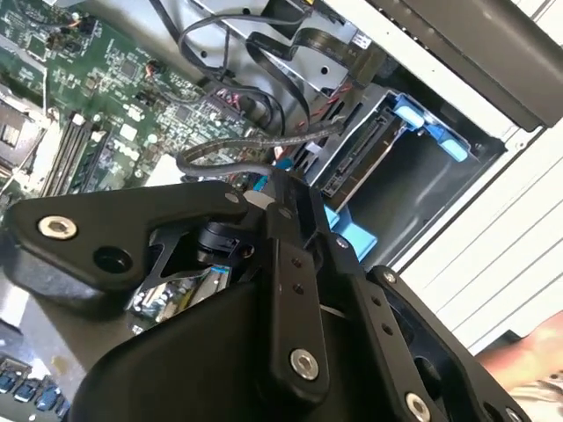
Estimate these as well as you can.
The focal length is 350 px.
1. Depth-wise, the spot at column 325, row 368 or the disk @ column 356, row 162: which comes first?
That would be the spot at column 325, row 368.
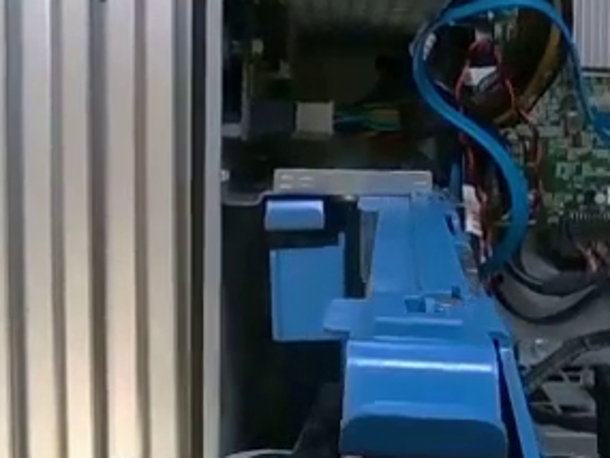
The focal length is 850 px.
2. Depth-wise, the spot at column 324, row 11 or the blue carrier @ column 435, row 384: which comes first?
That would be the blue carrier @ column 435, row 384.
